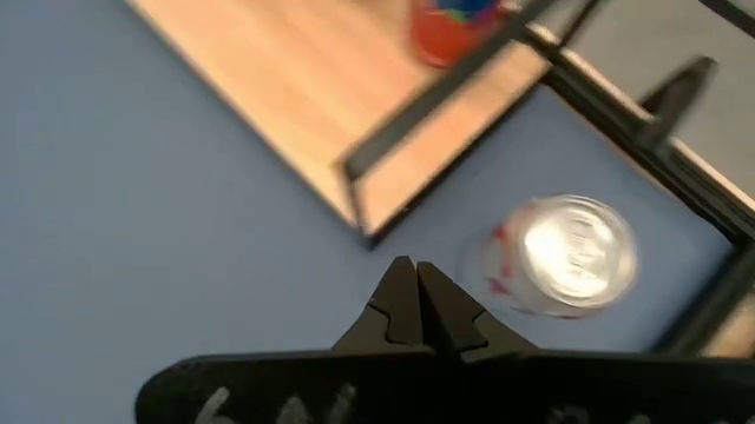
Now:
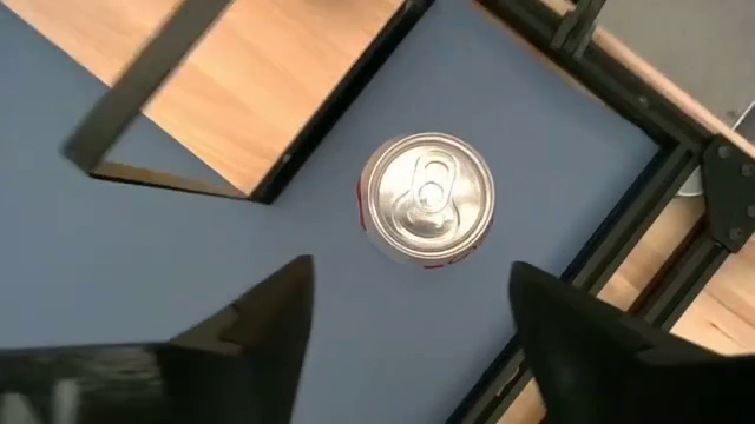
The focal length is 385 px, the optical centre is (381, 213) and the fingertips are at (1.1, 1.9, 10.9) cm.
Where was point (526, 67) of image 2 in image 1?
[609, 161]
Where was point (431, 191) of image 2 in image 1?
[581, 245]
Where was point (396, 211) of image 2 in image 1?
[550, 256]
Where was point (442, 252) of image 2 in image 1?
[584, 301]
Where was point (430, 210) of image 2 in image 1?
[581, 261]
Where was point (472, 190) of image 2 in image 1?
[616, 250]
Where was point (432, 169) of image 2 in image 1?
[581, 226]
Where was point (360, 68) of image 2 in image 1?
[473, 140]
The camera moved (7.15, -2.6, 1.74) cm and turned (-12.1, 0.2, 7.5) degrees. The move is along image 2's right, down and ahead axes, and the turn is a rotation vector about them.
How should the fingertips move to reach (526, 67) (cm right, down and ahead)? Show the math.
In image 1: (609, 161)
Lens distortion: small
Without the rotation = (609, 161) rotated by (12.1, -0.2, -7.5) degrees = (606, 43)
Parallax in x = 606 - 526 = 80 px
Pixels from centre = 606 - 381 = 225 px
Depth = (focal length × move right - pixels from centre × move ahead) / parallax = (385 × 7.15 - 225 × 1.74) / 80 = (2752.75 - 391.5) / 80 = 2361.25 / 80 = 29.5 cm
Right of the camera = (x - centre x) × depth / focal length = (526 - 381) × 29.5 / 385 = 11.1 cm
Down from the camera = (y - centre y) × depth / focal length = (67 - 213) × 29.5 / 385 = -11.2 cm
From the fingertips = (right, down, depth) - fingertips = (11.1, -11.2, 29.5) - (1.1, 1.9, 10.9) = (10.0, -13.1, 18.6) cm
Would the fingertips close on that exact spot? no
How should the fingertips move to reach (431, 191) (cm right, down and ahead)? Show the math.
In image 1: (581, 245)
Lens distortion: small
Without the rotation = (581, 245) rotated by (12.1, -0.2, -7.5) degrees = (579, 137)
Parallax in x = 579 - 431 = 148 px
Pixels from centre = 579 - 381 = 198 px
Depth = (focal length × move right - pixels from centre × move ahead) / parallax = (385 × 7.15 - 198 × 1.74) / 148 = (2752.75 - 344.52) / 148 = 2408.23 / 148 = 16.3 cm
Right of the camera = (x - centre x) × depth / focal length = (431 - 381) × 16.3 / 385 = 2.1 cm
Down from the camera = (y - centre y) × depth / focal length = (191 - 213) × 16.3 / 385 = -0.9 cm
From the fingertips = (right, down, depth) - fingertips = (2.1, -0.9, 16.3) - (1.1, 1.9, 10.9) = (1.0, -2.8, 5.4) cm
Would the fingertips close on that exact spot? no
